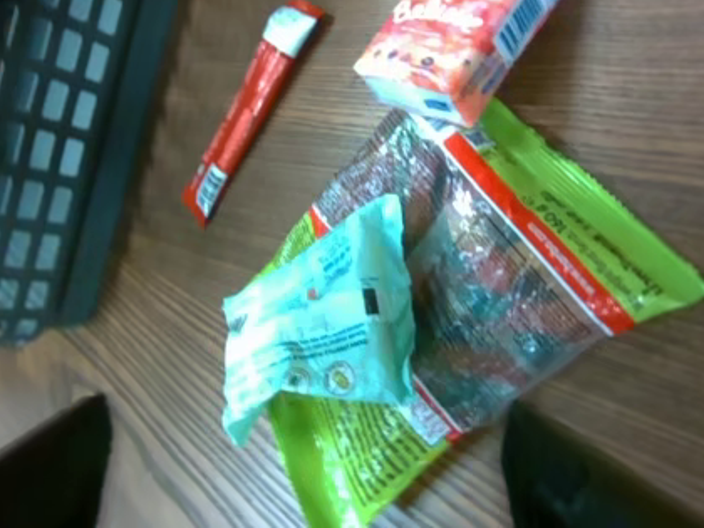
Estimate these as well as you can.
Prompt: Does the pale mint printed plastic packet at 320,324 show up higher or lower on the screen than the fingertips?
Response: Higher.

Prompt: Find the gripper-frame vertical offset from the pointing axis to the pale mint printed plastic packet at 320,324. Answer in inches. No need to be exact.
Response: Down: 2 inches.

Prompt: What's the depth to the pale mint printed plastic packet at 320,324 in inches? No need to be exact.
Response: Roughly 8 inches.

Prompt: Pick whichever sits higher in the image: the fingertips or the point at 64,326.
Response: The point at 64,326.

